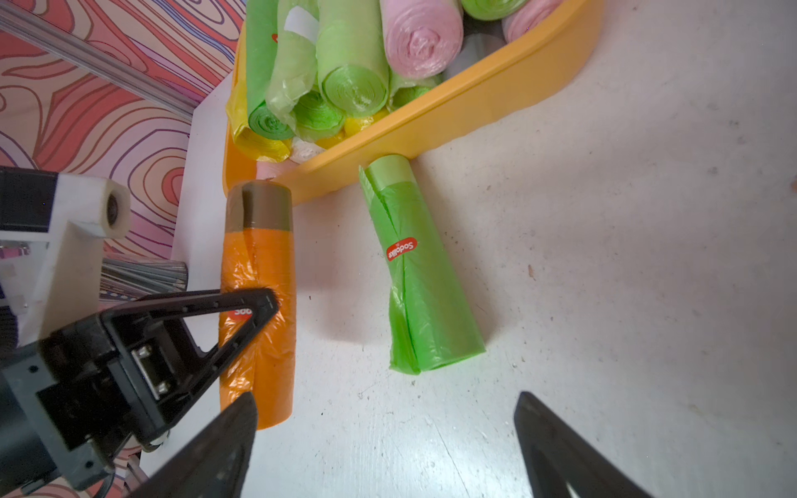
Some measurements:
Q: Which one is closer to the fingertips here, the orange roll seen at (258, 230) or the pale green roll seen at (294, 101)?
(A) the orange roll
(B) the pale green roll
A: (A)
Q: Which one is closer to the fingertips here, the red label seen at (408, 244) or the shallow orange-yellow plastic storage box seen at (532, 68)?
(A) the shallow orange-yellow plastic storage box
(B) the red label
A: (B)
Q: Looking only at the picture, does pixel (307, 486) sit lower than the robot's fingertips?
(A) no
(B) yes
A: (B)
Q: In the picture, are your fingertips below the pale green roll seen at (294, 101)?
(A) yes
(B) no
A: (A)
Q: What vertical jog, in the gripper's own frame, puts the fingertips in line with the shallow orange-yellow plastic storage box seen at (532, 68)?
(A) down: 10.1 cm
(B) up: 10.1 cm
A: (B)
